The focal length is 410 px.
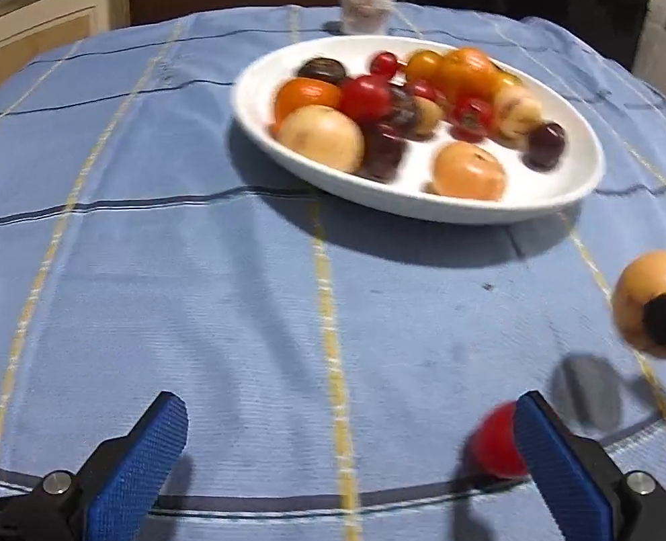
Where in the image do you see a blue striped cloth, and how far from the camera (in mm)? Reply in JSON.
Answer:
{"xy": [221, 277], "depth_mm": 192}

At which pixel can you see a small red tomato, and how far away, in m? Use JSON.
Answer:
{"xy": [492, 442], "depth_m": 0.125}

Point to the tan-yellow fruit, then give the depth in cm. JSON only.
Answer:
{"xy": [647, 281], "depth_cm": 11.1}

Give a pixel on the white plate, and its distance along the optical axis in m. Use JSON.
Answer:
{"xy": [422, 206], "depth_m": 0.184}

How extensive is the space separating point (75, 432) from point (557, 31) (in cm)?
77.9

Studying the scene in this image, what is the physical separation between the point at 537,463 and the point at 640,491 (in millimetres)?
33

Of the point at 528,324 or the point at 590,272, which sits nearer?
the point at 528,324

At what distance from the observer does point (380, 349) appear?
0.171 meters

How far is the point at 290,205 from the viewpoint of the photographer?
22.6 cm

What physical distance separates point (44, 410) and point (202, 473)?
80mm

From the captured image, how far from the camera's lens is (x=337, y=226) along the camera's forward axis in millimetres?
217

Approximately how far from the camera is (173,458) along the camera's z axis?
0.329ft

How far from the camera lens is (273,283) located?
19.2 centimetres

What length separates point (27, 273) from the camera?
189 mm

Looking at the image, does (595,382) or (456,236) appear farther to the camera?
(456,236)

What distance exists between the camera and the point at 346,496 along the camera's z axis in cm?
13.1

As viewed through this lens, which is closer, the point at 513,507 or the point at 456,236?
the point at 513,507

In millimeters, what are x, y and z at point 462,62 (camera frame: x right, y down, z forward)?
(92, -152, 263)

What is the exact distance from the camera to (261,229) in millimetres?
213

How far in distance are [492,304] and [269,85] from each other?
0.212m

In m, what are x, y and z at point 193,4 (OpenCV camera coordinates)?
(-0.424, -0.798, 1.002)
